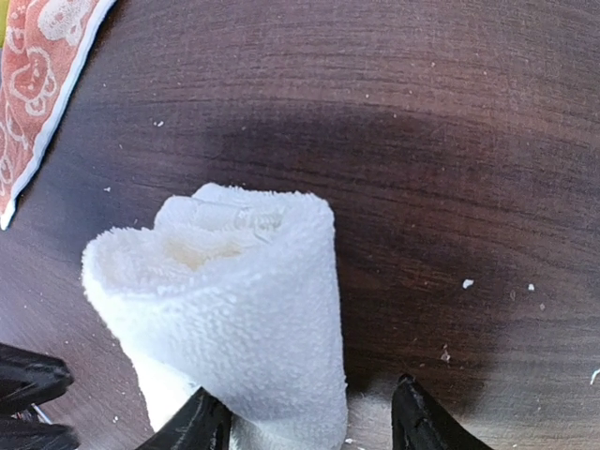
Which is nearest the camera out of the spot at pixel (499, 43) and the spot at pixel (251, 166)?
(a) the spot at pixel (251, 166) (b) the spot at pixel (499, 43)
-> b
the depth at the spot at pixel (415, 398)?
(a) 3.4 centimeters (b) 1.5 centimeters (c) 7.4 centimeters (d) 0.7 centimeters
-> c
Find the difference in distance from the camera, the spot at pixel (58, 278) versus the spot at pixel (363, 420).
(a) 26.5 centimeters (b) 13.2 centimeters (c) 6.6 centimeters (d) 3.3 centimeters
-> c
